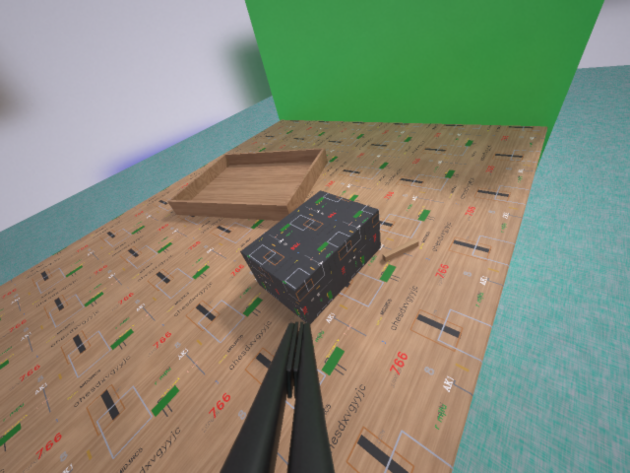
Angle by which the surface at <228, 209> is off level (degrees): 90
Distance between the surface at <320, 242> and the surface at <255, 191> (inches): 14
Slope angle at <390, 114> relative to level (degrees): 90
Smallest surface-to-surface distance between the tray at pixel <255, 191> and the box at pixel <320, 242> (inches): 3
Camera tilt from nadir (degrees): 49
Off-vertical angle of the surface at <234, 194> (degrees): 90
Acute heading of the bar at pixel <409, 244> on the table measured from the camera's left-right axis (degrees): 22
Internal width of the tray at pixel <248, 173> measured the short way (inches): 10
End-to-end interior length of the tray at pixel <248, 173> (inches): 13
